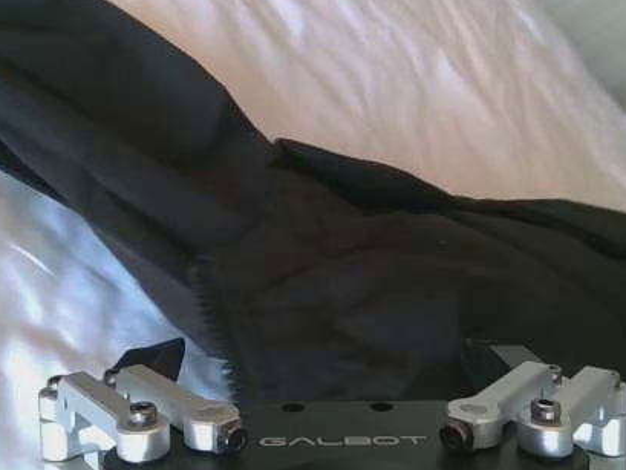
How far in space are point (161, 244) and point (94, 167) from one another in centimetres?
4.7

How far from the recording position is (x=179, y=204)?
288 mm

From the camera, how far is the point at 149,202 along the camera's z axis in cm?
28.0

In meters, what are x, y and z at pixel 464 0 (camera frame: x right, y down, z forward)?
(0.271, -0.419, 1.069)

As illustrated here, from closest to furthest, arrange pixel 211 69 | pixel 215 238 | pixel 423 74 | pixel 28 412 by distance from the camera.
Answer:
pixel 28 412
pixel 215 238
pixel 211 69
pixel 423 74

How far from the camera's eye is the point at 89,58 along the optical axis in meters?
0.32

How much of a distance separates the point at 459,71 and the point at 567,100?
0.51 meters

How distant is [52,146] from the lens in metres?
0.27

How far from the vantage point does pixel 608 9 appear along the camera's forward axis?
10.920 feet

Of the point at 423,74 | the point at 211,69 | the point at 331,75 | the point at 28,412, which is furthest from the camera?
the point at 423,74

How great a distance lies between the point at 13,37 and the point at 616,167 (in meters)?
1.20

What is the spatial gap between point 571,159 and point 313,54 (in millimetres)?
597

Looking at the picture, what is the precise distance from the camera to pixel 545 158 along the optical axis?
34.87 inches

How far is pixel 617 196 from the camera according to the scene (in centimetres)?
110.9

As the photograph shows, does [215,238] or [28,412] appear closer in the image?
[28,412]

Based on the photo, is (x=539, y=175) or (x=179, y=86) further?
(x=539, y=175)

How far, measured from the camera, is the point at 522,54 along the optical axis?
45.92 inches

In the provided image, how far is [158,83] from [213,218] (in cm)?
9.6

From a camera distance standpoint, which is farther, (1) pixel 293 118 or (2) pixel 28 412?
(1) pixel 293 118

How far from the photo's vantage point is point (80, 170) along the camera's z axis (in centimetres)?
26.7

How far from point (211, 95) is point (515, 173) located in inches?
19.76

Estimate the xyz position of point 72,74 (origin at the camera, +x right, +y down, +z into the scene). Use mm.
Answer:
(-125, -83, 305)

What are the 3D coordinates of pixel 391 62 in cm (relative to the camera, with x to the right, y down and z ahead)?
(8.7, -19.2, 66.6)
